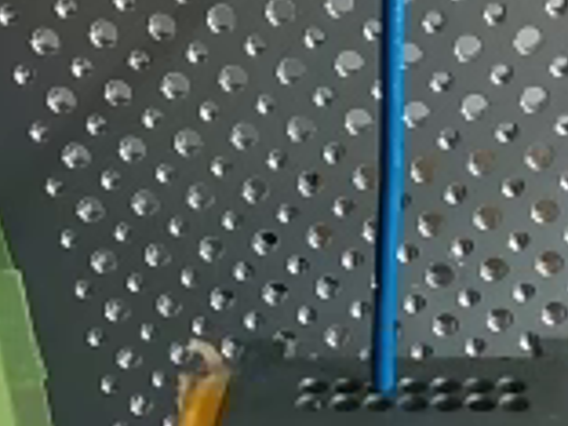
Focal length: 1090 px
the point at 376,23 depth (from camera) ... 14.3 inches
the point at 551,172 depth estimate ... 14.7 inches
est. distance the point at 256,20 to the point at 551,172 ... 4.4 inches
the point at 169,176 to the point at 45,380 dist ... 3.8 inches
sensor-to-point at 169,176 distance ... 15.6 inches
the point at 322,340 depth estimate ... 16.0 inches
line length the point at 376,23 to the point at 322,340 ... 4.7 inches
which farther the point at 256,20 or the point at 45,380 ... The point at 45,380
